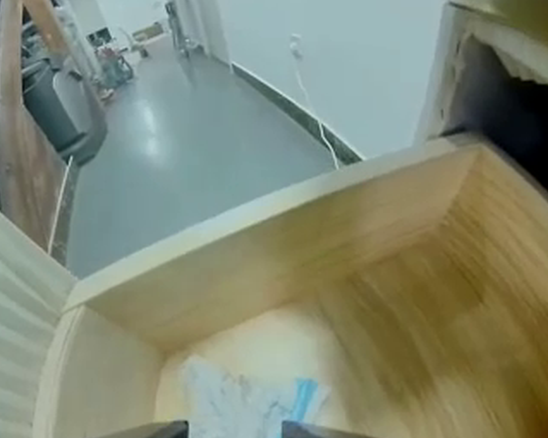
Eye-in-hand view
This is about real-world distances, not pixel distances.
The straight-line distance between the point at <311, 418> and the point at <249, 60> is 226 cm.
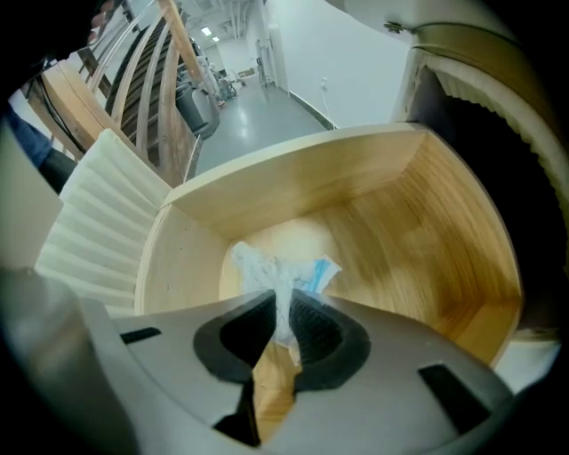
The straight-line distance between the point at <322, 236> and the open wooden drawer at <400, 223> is 11 cm.
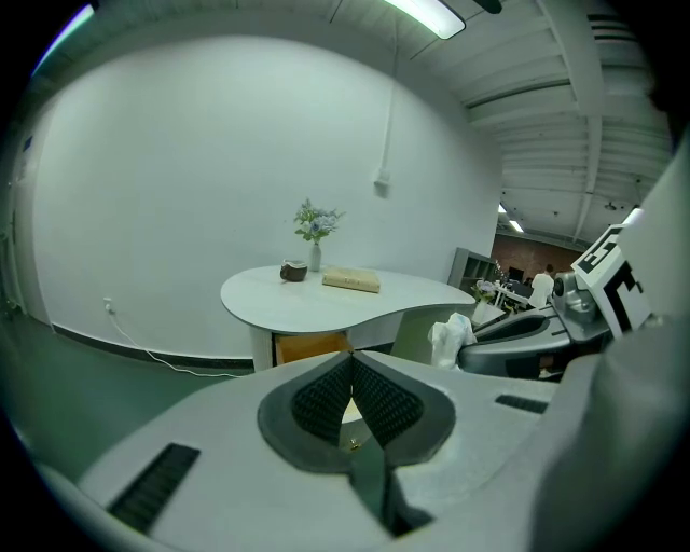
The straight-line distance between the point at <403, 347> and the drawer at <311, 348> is 68 cm.
